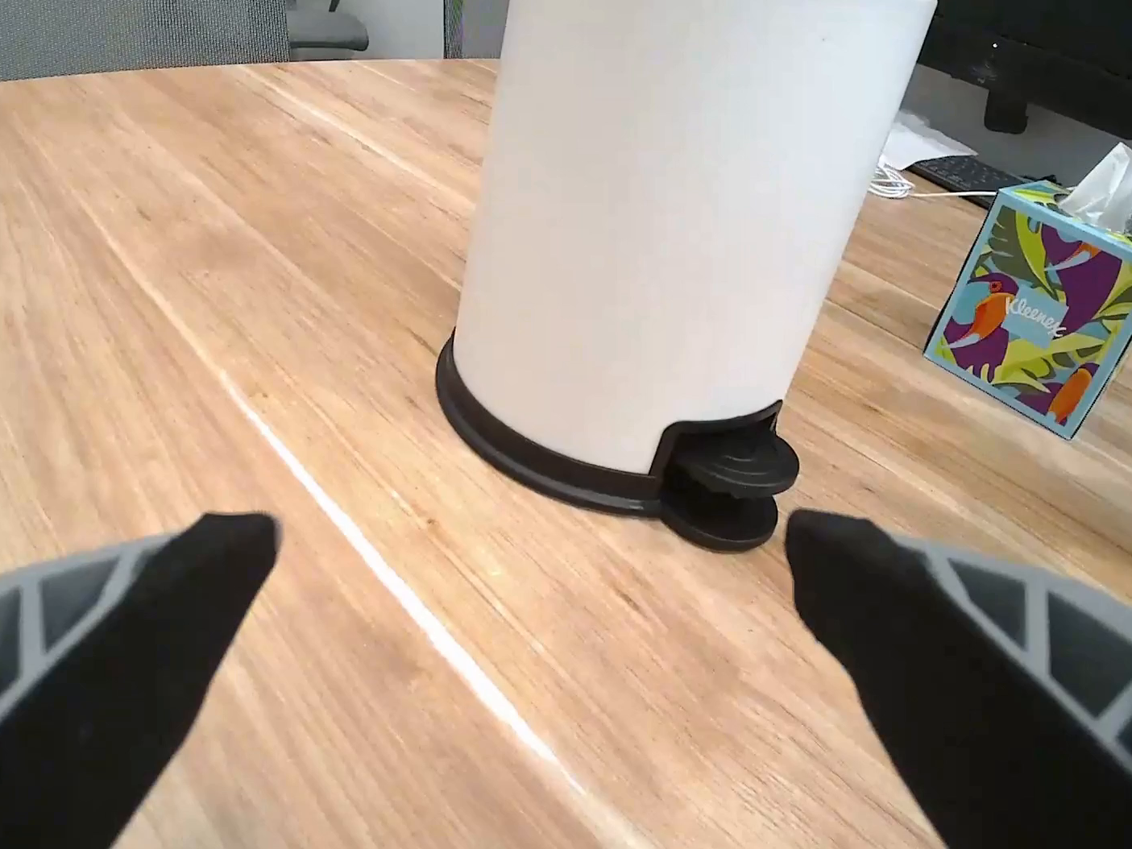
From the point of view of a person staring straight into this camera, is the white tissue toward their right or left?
Left
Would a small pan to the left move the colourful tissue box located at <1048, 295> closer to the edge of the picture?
Yes
